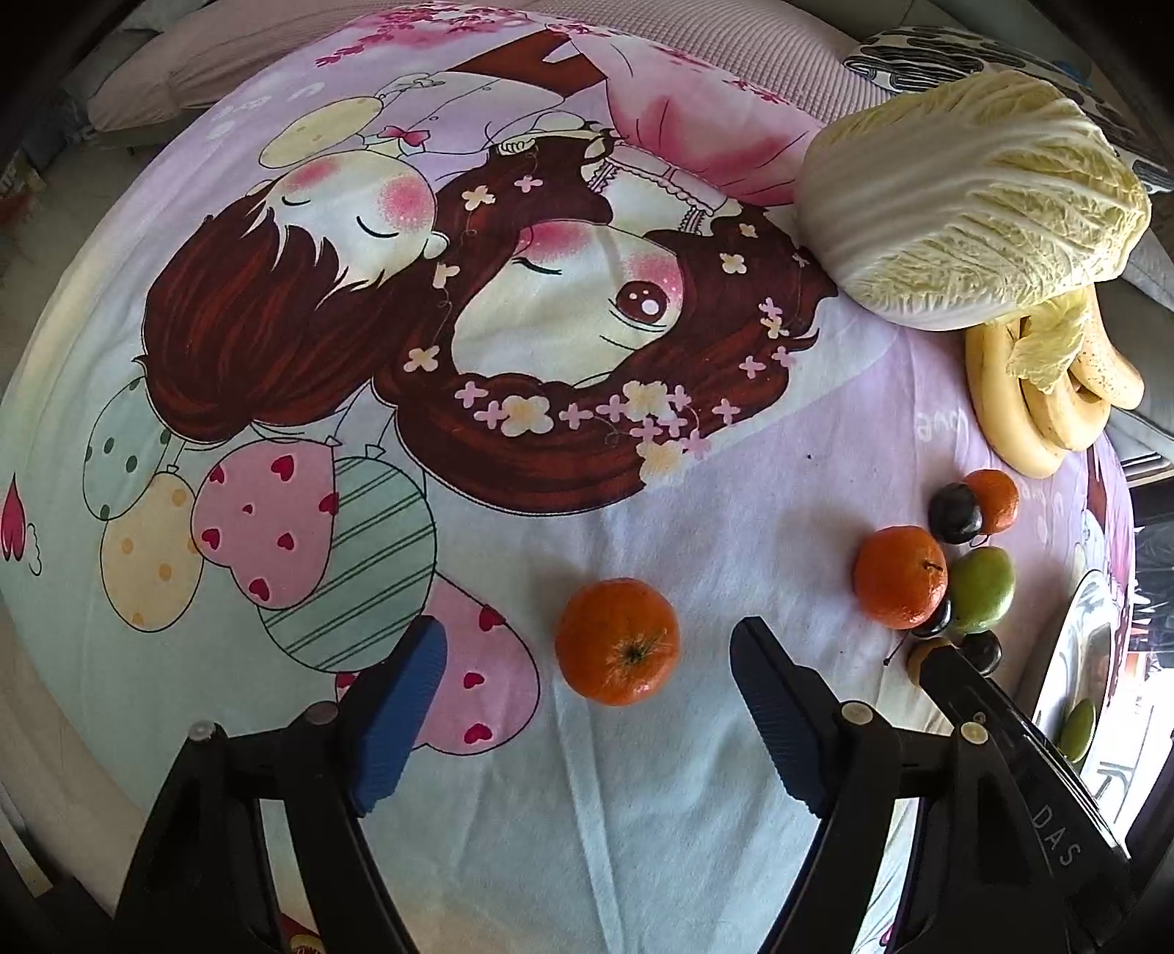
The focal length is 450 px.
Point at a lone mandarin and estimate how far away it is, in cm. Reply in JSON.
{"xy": [617, 641], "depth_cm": 11.6}
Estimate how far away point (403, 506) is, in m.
0.137
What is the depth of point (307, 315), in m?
0.139
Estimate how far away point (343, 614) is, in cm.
12.8
